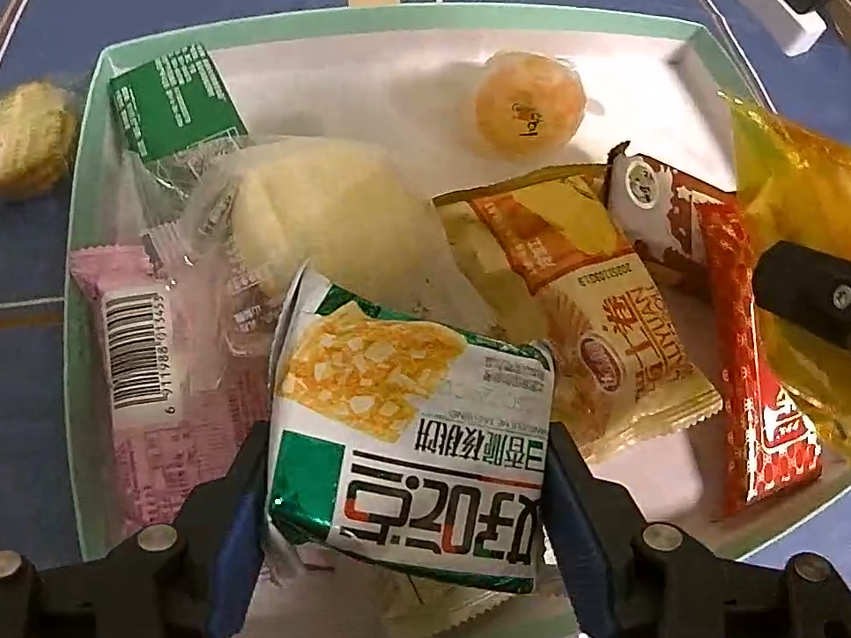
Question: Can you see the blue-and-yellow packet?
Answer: no

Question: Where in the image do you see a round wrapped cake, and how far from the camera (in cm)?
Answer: 20,132, 17 centimetres

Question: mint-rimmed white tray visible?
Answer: yes

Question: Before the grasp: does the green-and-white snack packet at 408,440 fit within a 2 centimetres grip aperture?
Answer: no

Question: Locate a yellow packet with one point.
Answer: 813,194

